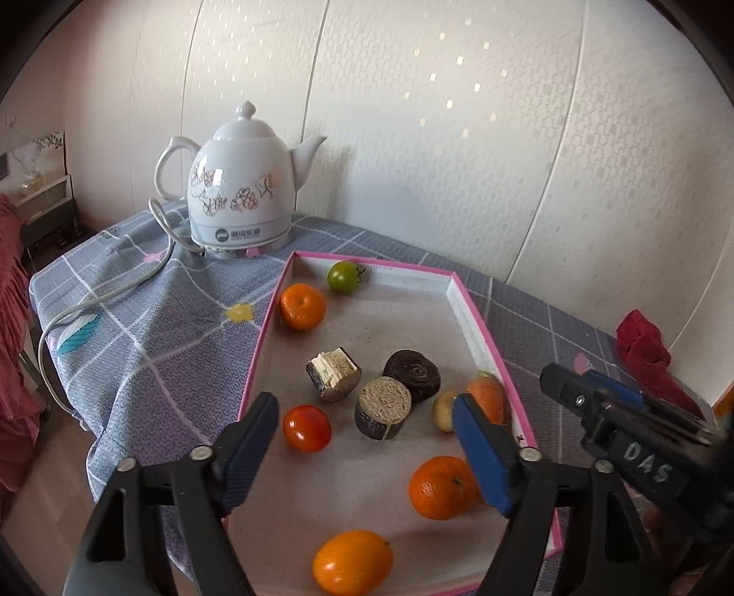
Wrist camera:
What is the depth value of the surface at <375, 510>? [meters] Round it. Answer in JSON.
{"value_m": 0.14}
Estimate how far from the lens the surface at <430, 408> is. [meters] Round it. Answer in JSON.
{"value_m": 0.20}
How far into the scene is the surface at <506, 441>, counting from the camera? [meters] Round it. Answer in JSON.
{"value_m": 0.08}
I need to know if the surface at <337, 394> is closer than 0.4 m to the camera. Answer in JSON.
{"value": true}
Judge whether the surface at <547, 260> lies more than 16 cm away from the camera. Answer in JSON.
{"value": true}
